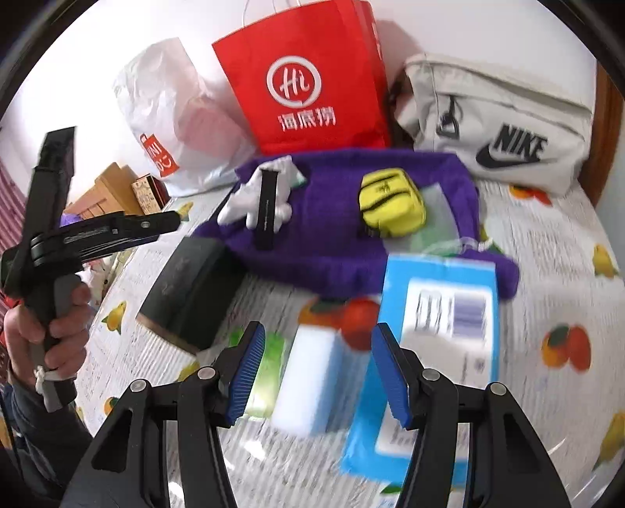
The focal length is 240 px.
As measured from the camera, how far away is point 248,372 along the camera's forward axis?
0.277 ft

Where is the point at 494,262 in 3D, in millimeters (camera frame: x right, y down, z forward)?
(162, -3, 177)

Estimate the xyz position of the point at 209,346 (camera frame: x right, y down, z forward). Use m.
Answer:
(-0.117, 0.087, 0.231)

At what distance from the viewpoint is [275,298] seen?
0.254 m

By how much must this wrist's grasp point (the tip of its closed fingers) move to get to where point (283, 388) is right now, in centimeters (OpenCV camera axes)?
(-2.4, 4.7, 1.8)

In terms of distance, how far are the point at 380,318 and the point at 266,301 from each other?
0.140 metres

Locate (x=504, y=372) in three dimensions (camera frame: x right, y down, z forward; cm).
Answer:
(16.3, 9.3, 14.7)

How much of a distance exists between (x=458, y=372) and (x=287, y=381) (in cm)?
11.1

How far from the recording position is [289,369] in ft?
0.510

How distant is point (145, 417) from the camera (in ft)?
0.155

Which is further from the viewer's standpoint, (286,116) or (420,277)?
(286,116)

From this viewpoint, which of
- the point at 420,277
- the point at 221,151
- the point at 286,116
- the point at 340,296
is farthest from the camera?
the point at 221,151

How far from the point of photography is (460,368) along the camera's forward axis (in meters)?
0.117

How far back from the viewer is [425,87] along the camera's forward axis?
0.239m

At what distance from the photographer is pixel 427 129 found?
0.922 feet

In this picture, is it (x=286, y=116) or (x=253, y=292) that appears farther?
(x=286, y=116)

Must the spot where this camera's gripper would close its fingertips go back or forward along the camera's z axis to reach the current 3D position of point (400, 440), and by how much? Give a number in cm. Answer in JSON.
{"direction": "back", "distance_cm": 2.6}

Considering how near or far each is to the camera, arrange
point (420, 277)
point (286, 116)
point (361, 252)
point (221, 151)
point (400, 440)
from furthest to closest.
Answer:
1. point (221, 151)
2. point (286, 116)
3. point (361, 252)
4. point (420, 277)
5. point (400, 440)

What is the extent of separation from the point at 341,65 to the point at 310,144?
0.147 metres

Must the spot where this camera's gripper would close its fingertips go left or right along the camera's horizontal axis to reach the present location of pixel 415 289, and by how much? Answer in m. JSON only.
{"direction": "right", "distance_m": 0.066}

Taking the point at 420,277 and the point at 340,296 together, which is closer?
the point at 420,277

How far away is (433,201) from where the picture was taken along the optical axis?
0.804 feet

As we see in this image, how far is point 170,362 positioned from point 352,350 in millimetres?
216

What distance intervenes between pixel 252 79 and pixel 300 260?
0.300 metres

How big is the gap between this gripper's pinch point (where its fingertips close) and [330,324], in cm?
9.5

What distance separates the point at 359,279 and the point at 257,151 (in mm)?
351

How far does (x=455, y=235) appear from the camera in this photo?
0.682 feet
